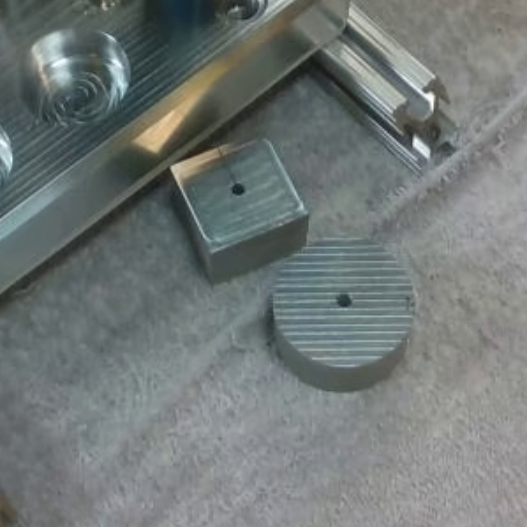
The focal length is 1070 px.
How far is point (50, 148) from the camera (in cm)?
37.3
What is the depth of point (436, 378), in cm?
38.9
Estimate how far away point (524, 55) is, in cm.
44.1
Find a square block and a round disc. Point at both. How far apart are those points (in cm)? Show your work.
Square block: pixel (233, 207), depth ~ 39.0 cm
Round disc: pixel (342, 311), depth ~ 37.2 cm
Gap across the image ~ 5.3 cm
Depth gap = 39.0 - 37.2 = 1.8 cm
Total distance = sqrt(gap across the image**2 + depth gap**2) = sqrt(5.3**2 + 1.8**2) = 5.6 cm
